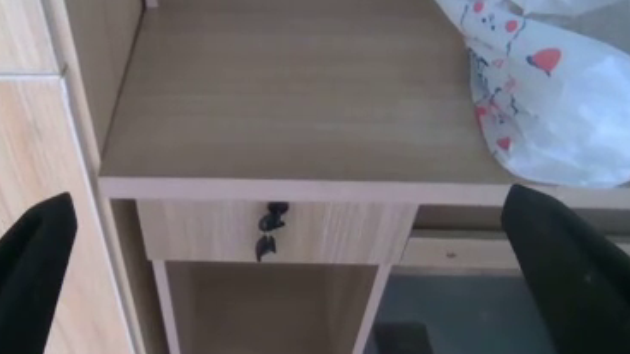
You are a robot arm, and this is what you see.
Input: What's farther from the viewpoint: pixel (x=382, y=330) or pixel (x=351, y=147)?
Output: Of pixel (x=382, y=330) and pixel (x=351, y=147), the camera is farther from pixel (x=382, y=330).
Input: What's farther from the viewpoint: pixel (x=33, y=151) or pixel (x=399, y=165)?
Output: Of pixel (x=33, y=151) and pixel (x=399, y=165), the camera is farther from pixel (x=399, y=165).
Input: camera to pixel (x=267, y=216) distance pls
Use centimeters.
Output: The camera sees pixel (x=267, y=216) at a depth of 55.6 centimeters.
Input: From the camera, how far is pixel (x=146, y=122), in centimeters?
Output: Seen from the camera, pixel (x=146, y=122) lies at a depth of 55.7 centimeters.
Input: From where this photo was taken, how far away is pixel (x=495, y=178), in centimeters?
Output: The camera is separated from pixel (x=495, y=178) by 55.3 centimeters.
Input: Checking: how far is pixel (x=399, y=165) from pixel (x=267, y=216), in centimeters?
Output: The actual distance between pixel (x=399, y=165) and pixel (x=267, y=216) is close to 13.4 centimeters.
